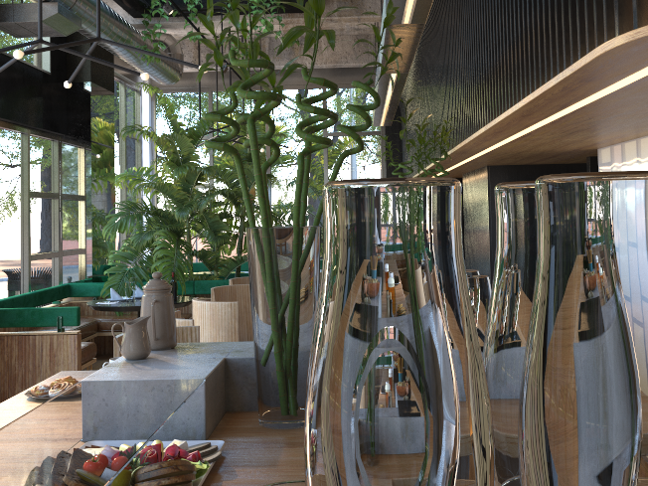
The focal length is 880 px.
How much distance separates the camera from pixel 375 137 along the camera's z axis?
581 inches

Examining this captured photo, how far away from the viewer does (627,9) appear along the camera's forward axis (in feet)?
7.71

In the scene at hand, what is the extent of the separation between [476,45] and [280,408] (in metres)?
3.42

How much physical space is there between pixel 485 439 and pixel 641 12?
2046mm

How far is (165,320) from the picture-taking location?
107 inches

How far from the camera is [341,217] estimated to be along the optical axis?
18.6 inches

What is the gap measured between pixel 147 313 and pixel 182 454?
0.87 metres

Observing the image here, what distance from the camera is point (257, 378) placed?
2.34 meters

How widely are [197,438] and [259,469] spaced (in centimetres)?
32

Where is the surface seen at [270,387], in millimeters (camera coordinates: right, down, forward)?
(-135, 368, 2309)

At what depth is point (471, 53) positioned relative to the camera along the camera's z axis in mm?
5358

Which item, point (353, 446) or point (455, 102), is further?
point (455, 102)

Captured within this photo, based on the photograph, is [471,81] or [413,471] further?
[471,81]

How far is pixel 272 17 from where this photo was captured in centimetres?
996

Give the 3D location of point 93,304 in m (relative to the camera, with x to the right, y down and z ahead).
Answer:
(-2.29, 0.61, 8.93)

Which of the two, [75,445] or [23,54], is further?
[23,54]

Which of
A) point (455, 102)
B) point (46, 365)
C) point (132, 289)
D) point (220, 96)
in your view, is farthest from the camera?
point (220, 96)

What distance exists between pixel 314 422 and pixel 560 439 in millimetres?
126

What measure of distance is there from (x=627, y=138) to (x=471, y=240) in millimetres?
4391

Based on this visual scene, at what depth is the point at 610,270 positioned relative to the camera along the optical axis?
17.5 inches

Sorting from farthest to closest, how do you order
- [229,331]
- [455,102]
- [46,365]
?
[46,365]
[455,102]
[229,331]

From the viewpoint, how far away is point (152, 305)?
105 inches

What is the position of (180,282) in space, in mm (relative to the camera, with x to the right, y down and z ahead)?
(-1670, 455, 10380)
